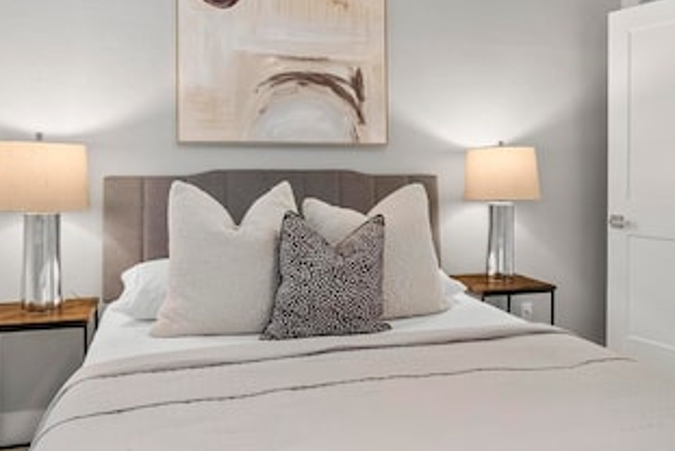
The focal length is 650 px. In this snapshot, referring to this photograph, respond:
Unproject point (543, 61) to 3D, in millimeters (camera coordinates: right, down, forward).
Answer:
(1202, -959, 3705)

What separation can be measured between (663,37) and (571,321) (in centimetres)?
167

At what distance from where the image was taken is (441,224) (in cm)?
352

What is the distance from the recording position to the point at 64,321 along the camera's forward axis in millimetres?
2572

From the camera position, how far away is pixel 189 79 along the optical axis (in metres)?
3.08

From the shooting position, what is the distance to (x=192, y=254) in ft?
7.64

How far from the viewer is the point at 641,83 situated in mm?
3406

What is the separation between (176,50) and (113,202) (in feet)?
2.51

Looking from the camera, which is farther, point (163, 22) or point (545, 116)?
point (545, 116)

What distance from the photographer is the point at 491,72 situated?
142 inches

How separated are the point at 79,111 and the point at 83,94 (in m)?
0.08

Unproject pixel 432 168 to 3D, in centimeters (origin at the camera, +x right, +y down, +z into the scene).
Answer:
(52, -32, 350)

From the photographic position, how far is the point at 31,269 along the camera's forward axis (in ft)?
8.93

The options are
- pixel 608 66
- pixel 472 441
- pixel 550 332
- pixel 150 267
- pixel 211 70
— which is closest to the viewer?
pixel 472 441

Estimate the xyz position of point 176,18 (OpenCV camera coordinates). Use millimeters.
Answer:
(-753, -983, 3050)

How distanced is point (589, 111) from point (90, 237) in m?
2.85

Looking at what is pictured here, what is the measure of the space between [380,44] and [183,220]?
1543mm

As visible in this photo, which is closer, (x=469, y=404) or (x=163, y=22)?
(x=469, y=404)

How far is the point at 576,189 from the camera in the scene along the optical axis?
150 inches

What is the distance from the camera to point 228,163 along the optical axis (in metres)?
3.18

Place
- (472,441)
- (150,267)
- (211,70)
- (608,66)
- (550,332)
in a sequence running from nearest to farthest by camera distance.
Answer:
1. (472,441)
2. (550,332)
3. (150,267)
4. (211,70)
5. (608,66)

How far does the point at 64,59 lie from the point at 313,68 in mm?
1151

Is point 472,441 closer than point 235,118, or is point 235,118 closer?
point 472,441
